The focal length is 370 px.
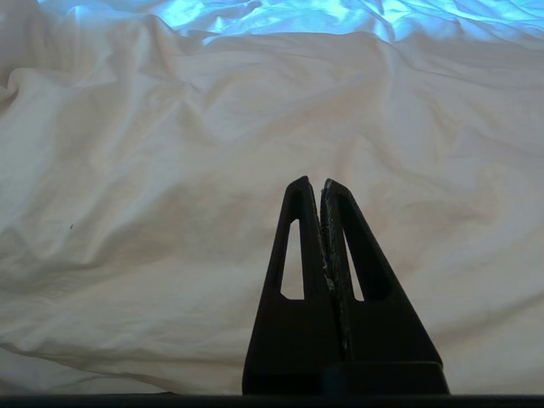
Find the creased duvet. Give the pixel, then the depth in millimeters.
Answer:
(155,169), 309 millimeters

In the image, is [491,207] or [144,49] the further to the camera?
[144,49]

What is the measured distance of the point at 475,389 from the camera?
22.2cm

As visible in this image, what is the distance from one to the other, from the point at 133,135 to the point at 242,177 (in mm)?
117

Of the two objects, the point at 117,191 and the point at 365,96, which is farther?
the point at 365,96

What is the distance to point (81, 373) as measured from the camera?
0.325m

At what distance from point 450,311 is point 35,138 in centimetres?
36.7

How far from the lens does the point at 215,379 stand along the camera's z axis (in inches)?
10.44

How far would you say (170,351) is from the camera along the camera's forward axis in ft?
0.898

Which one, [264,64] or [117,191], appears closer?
[117,191]

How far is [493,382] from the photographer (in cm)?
22.3

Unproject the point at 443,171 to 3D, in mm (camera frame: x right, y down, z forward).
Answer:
(144, -27, 298)

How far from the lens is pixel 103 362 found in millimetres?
304

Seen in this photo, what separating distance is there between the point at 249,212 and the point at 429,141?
0.172 meters

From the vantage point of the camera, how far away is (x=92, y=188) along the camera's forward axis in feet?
1.006

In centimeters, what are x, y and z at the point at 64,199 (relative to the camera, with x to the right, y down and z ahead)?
(-16.6, -0.3, 30.3)

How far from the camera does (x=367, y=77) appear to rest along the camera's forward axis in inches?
15.24

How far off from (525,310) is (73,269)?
335 millimetres
